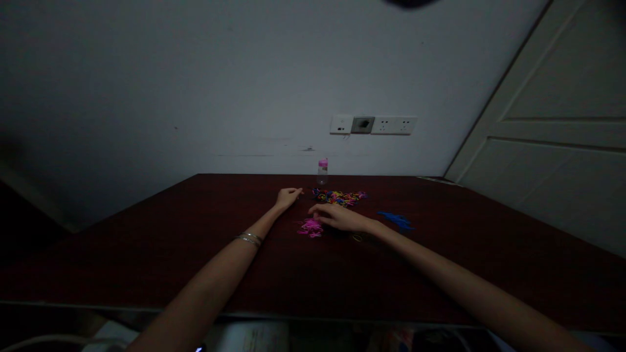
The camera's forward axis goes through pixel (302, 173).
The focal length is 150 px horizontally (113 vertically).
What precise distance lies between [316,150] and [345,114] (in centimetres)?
22.2

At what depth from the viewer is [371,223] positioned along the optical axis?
29.6 cm

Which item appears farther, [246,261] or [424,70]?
[424,70]

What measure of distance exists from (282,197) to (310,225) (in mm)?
129

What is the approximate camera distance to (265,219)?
1.182ft

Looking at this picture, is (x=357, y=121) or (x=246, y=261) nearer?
(x=246, y=261)

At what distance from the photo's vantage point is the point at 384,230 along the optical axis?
0.934ft

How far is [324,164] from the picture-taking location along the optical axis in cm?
59.3

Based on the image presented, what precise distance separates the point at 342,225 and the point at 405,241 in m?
0.112

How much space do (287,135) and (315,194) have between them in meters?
0.358

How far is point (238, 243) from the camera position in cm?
28.6

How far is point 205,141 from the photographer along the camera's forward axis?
67.1cm

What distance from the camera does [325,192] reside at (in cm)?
55.9

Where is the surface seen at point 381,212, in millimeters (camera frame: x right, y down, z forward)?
(231, 151, 443)

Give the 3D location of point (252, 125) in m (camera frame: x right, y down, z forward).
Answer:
(-0.216, -0.275, 0.647)

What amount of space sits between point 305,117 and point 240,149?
0.342m

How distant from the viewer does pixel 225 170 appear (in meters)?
0.707

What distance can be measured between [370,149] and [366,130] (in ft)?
0.376

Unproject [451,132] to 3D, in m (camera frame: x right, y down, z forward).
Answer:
(0.617, -0.226, 0.627)

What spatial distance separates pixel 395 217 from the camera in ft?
1.349
